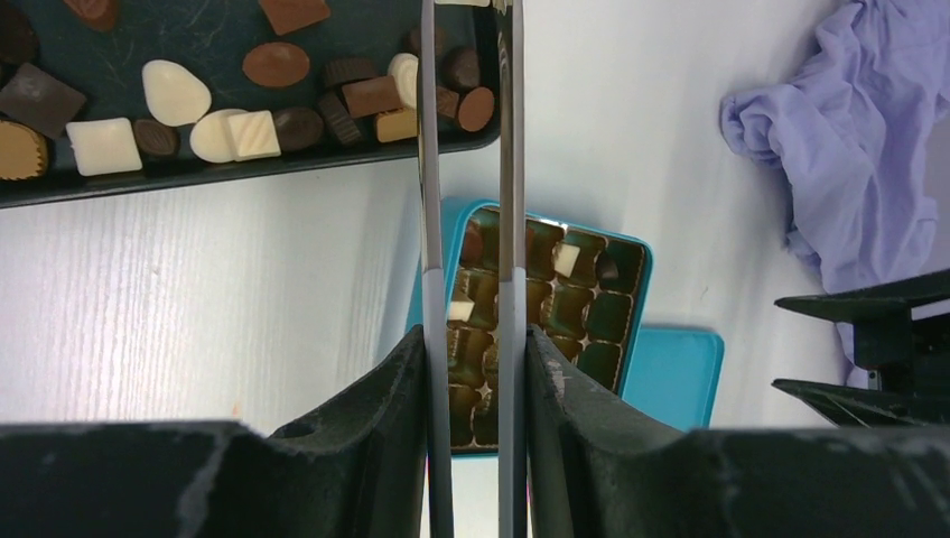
The chocolate at pixel <278, 61> stays put; if you carried the tweezers at pixel <509, 439> there, would you move it right or left across the image?

left

width of the chocolate at pixel <278, 61> more than 6 cm?

nope

As the frame is displayed, does the tweezers at pixel <509, 439> sit down or up from the chocolate at pixel <278, 61>?

down

